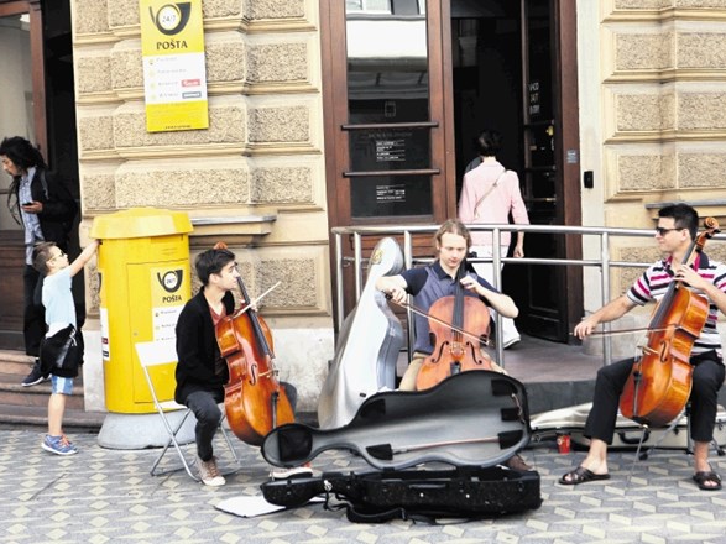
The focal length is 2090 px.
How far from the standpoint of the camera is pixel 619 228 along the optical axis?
13.1 metres

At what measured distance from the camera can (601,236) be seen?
42.4 feet

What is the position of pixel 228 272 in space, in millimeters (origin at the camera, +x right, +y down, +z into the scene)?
(-706, 3, 10952)

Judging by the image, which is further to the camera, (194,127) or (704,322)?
(194,127)

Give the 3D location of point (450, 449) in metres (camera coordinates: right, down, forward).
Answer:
(0.41, 0.83, 9.80)

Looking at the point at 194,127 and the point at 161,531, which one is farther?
the point at 194,127

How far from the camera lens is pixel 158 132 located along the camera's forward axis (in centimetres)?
1354

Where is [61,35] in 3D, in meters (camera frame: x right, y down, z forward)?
(-2.34, -1.84, 16.23)

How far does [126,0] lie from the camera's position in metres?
13.6

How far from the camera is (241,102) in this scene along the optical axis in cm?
1346

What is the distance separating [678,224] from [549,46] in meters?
4.63

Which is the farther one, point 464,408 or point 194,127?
point 194,127

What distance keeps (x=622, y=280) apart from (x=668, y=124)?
1089 mm

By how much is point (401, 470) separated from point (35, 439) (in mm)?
4294

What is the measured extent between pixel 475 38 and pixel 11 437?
6.47 metres

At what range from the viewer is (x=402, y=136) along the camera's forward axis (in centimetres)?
1429

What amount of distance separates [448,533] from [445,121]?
560cm

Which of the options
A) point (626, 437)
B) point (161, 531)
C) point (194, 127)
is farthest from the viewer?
point (194, 127)

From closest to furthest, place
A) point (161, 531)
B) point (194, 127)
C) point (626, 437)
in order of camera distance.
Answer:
point (161, 531) < point (626, 437) < point (194, 127)

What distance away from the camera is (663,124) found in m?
14.1

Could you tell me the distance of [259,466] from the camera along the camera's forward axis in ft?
37.9

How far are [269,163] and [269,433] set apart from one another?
4210 millimetres

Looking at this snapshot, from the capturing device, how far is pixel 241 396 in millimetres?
10212
